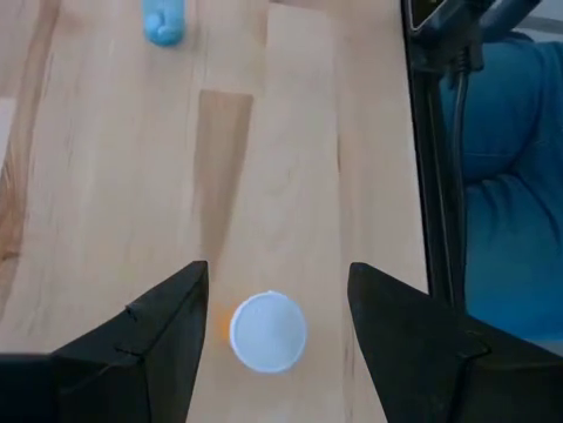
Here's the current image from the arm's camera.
<question>Who's closer to the camera, the spot at pixel (353, 155) or the white cap at pixel (268, 333)?</question>
<answer>the white cap at pixel (268, 333)</answer>
<question>Which sits closer to the camera, the spot at pixel (275, 297) or the spot at pixel (534, 170), in this frame?</question>
<answer>the spot at pixel (275, 297)</answer>
<question>Tell me if the spot at pixel (195, 316) is beyond 7 inches from the camera.</question>
<answer>no</answer>
<question>how far is it the spot at pixel (275, 297) to the white cap at pixel (268, 333)</question>
<answer>about 0.5 inches</answer>
<question>Calculate the distance from the spot at pixel (146, 26) to the spot at pixel (353, 155).</question>
<answer>about 5.7 inches</answer>
<question>For the log: distance between the spot at pixel (61, 47) and the spot at pixel (534, 170)?</question>
<answer>about 19.3 inches</answer>
